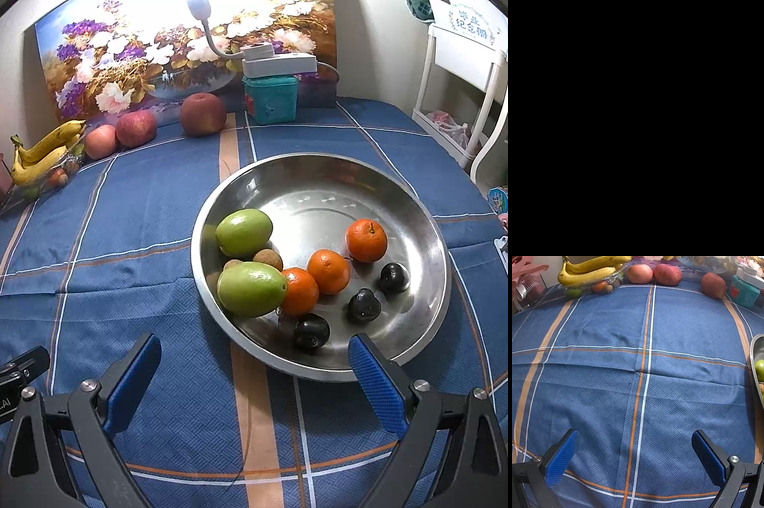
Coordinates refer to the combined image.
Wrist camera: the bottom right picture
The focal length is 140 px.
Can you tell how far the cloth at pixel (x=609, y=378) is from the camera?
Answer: 195 millimetres
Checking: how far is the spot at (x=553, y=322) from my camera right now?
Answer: 269 millimetres
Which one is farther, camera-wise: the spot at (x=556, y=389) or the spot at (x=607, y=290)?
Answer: the spot at (x=607, y=290)
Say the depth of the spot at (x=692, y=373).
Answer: 191 millimetres
